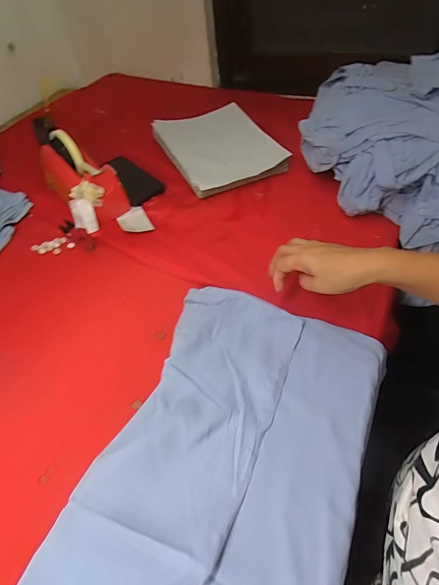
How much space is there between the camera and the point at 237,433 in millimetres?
401

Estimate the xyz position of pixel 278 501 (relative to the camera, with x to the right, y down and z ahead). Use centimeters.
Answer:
(6.1, 21.8, 36.0)

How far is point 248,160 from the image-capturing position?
2.327ft

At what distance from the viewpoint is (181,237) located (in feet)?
2.016

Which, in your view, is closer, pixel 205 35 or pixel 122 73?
pixel 205 35

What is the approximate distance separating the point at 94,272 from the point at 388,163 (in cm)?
50.7

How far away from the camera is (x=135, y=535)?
336 mm

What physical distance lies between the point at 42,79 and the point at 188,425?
1125 mm

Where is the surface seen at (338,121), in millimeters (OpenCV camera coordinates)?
(211, -302, 610)

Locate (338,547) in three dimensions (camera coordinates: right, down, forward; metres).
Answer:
(0.117, 0.250, 0.337)

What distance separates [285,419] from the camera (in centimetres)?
41.1

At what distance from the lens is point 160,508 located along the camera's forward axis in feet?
1.142

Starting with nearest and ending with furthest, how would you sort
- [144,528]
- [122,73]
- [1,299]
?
1. [144,528]
2. [1,299]
3. [122,73]

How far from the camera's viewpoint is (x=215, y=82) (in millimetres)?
1084

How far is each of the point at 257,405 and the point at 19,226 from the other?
550 mm

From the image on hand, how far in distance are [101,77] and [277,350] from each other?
1061 mm

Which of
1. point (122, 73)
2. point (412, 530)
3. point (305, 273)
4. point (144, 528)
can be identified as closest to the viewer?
point (412, 530)

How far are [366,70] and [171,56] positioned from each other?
64.3 centimetres

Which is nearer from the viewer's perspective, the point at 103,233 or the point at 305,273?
the point at 305,273

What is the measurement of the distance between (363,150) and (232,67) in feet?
2.217

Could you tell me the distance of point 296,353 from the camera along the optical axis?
1.506 feet

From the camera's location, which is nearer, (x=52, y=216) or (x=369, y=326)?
(x=369, y=326)

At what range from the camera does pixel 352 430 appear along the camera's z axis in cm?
40.2
